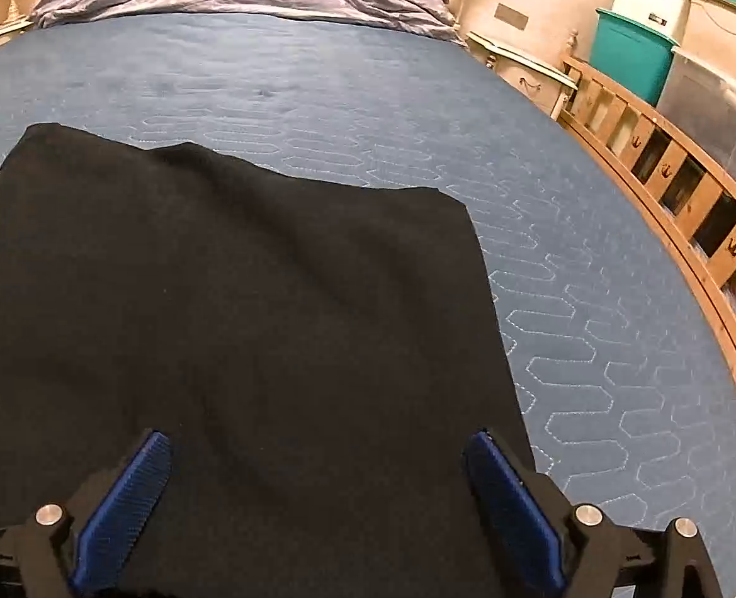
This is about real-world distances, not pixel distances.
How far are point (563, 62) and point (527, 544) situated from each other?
2.265 meters

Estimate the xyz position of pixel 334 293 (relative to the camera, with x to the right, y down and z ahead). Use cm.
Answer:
(-1.5, -0.3, 18.0)

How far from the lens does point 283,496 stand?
0.114 meters

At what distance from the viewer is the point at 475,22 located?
59.21 inches

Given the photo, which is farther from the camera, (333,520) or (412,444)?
(412,444)

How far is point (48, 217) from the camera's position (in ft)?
0.546

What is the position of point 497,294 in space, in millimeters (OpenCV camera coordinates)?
(78, -4, 226)

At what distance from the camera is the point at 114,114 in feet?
0.951

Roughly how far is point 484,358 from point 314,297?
0.280ft

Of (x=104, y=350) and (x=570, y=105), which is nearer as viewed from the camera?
(x=104, y=350)

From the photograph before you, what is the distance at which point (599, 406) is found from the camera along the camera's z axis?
18.8 centimetres

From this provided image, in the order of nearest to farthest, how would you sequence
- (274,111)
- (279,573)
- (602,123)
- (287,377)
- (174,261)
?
1. (279,573)
2. (287,377)
3. (174,261)
4. (274,111)
5. (602,123)

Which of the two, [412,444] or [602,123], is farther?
[602,123]

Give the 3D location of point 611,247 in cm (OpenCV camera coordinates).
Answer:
(24.5, -5.6, 33.2)

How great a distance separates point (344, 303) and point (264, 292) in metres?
0.036

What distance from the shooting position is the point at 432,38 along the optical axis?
3.713ft

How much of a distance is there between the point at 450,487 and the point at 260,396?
0.258 feet

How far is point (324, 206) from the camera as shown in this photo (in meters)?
0.220

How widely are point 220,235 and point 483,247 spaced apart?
168 millimetres

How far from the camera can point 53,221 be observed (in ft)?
0.542

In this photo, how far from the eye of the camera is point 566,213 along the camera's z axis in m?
0.345

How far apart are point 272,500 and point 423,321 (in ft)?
0.345

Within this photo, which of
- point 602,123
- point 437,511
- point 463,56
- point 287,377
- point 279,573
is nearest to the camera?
point 279,573
